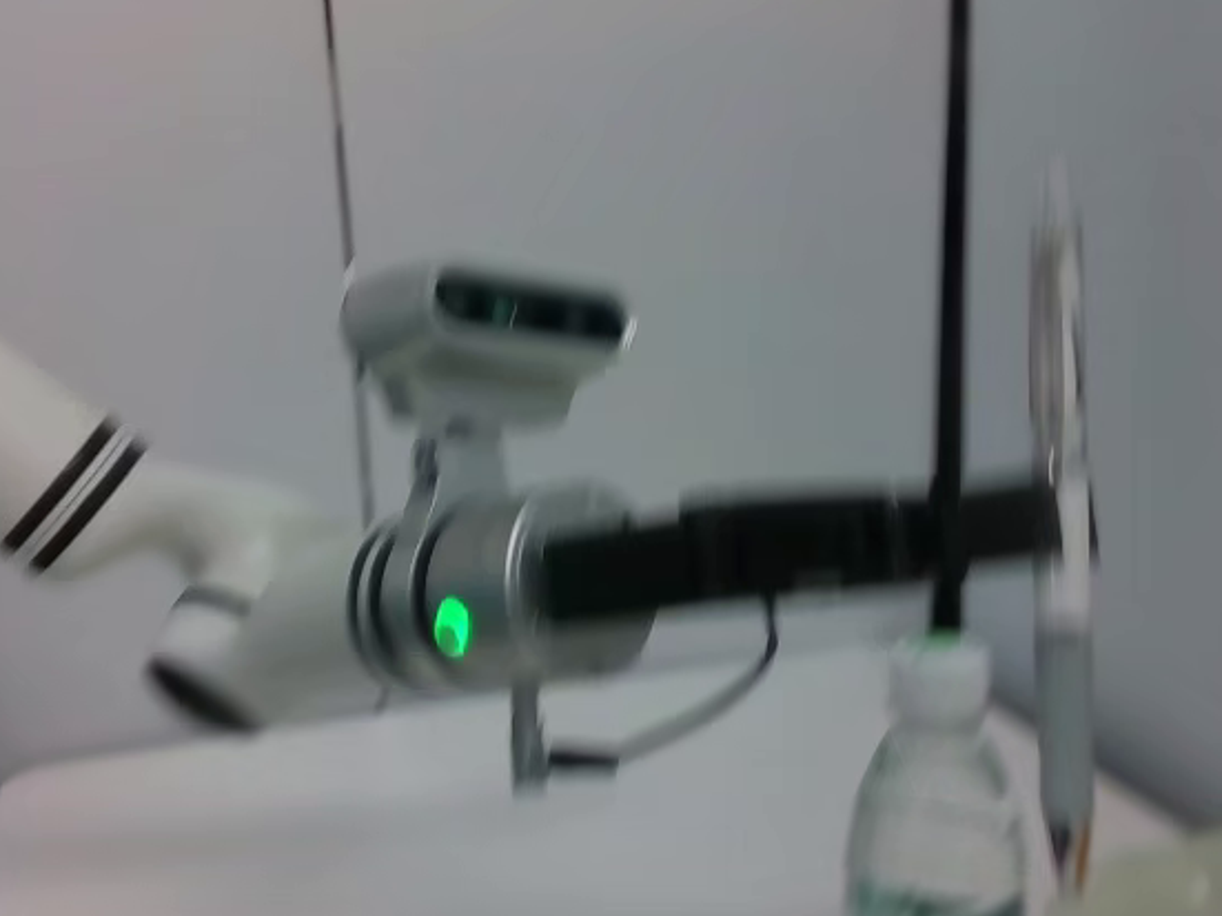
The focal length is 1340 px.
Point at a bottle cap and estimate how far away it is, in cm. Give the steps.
Position in the image: (943, 668)
Opposite edges: (890, 682), (990, 682)
Apparent size = 990 − 890 = 100 px
Real size ≈ 3.1 cm
Distance = focal length × real size / apparent size = 1340 × 3.1 / 100 = 41.5 cm
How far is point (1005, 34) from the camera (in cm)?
81.5
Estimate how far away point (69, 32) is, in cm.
73.4
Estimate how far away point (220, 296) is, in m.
0.79
